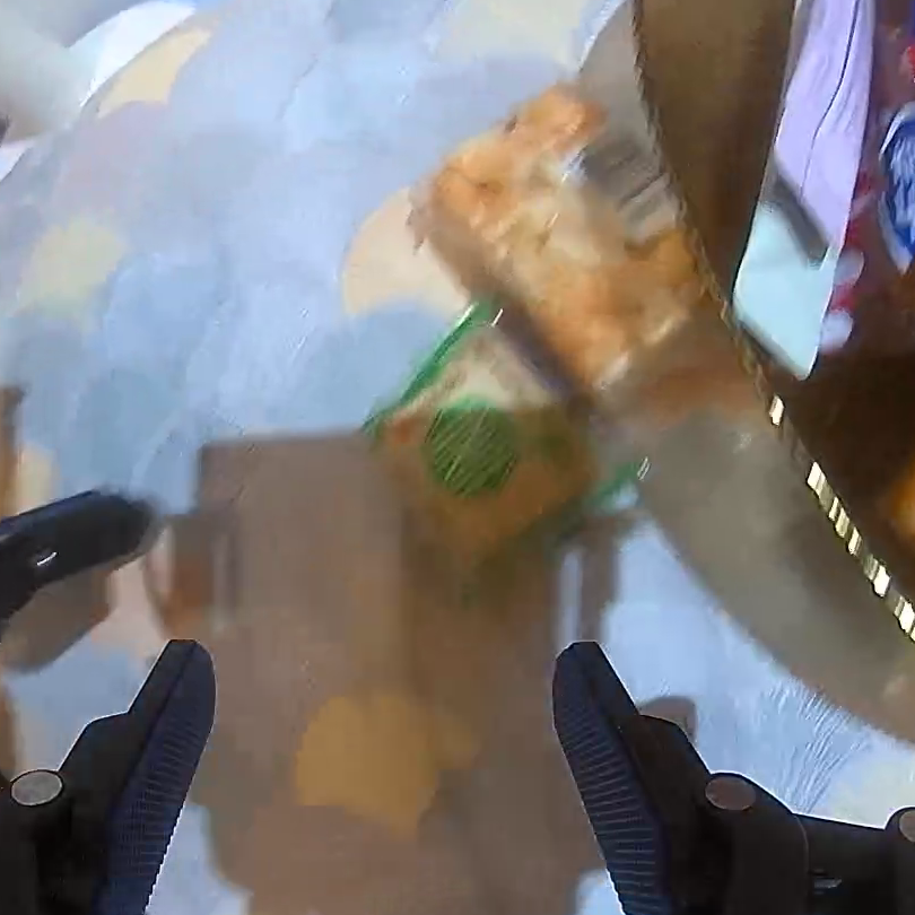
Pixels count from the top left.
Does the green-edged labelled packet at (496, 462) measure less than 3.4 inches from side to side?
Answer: yes
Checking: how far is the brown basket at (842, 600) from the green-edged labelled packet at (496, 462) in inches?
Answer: 3.5
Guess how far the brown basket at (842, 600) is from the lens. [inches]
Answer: 5.2
